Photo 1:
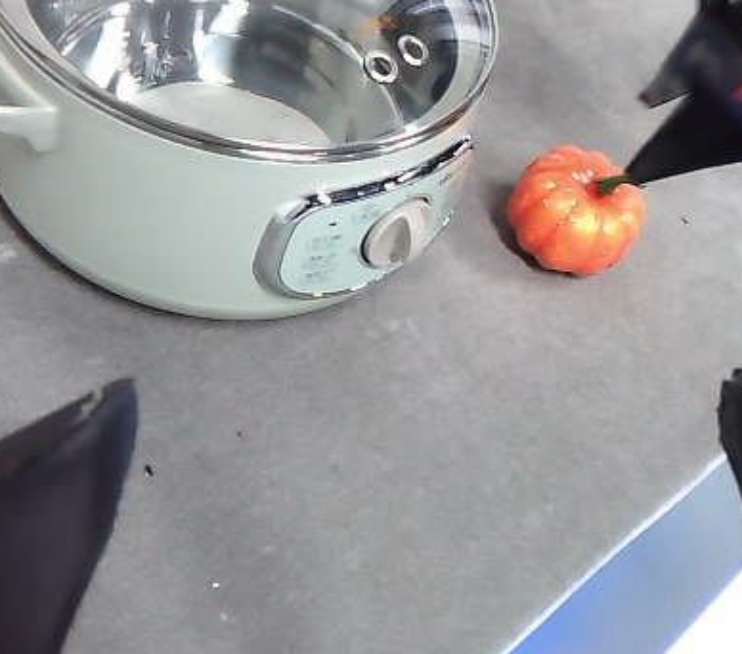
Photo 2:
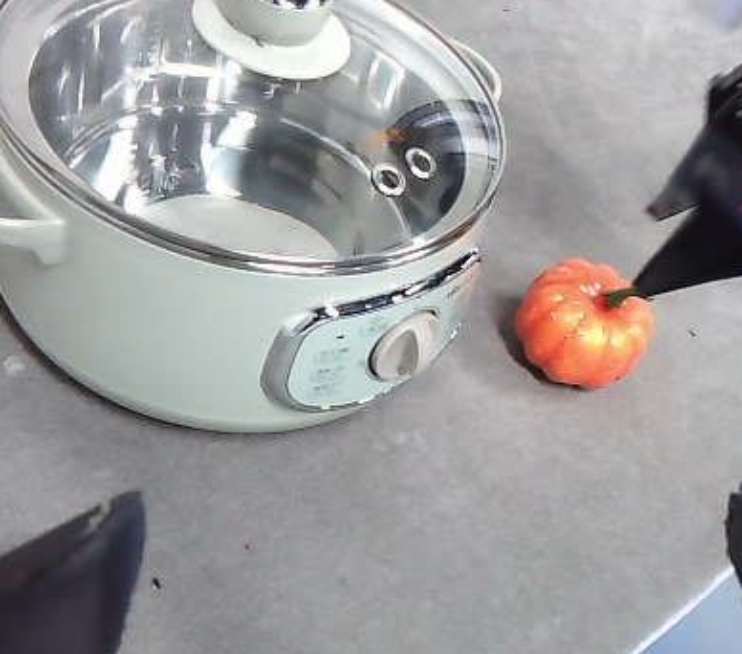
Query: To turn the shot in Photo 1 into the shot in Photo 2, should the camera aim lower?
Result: No
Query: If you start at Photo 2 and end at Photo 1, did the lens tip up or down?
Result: Down
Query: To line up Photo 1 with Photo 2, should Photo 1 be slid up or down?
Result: Down
